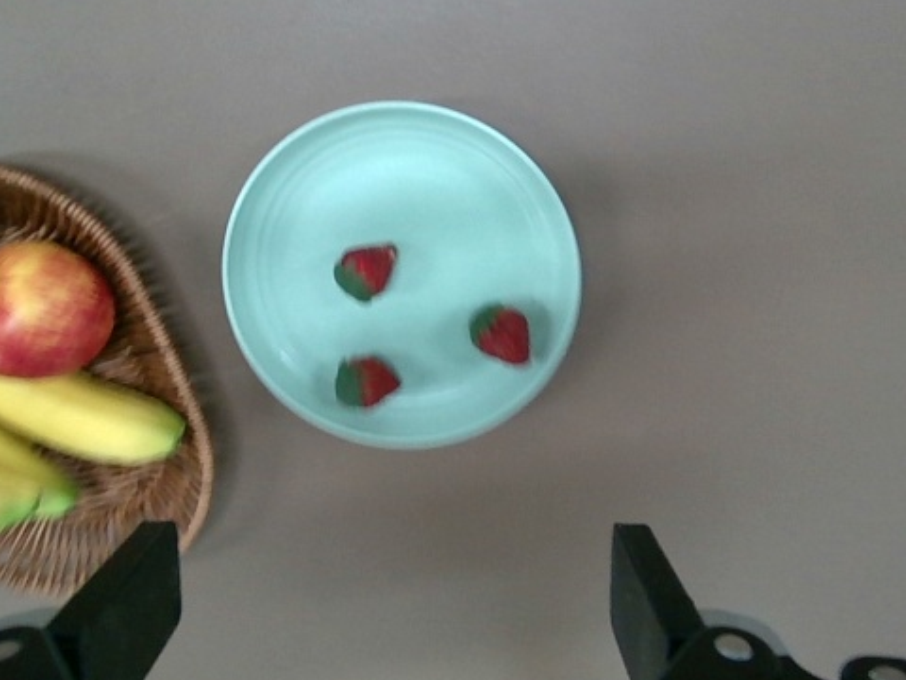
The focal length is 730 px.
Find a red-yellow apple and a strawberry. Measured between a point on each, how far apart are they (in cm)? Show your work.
Red-yellow apple: pixel (33, 316), depth ≈ 36.5 cm
Strawberry: pixel (499, 329), depth ≈ 40.2 cm
Difference in the image plane ≈ 23.7 cm
Depth difference = 40.2 − 36.5 = 3.7 cm
Straight-line distance = √(difference in the image plane² + depth difference²) = √(23.7² + 3.7²) = 24.0 cm
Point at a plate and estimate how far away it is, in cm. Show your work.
Pixel: (419, 178)
Edges: (223, 274), (580, 274)
Span in the image = 580 − 223 = 357 px
Real span ≈ 19.8 cm
Depth = focal length × real span ÷ span in the image = 730 × 19.8 ÷ 357 = 40.5 cm
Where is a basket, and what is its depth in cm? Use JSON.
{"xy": [42, 556], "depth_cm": 46.7}
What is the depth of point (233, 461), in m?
0.468
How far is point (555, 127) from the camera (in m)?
0.403
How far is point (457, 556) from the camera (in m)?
0.480
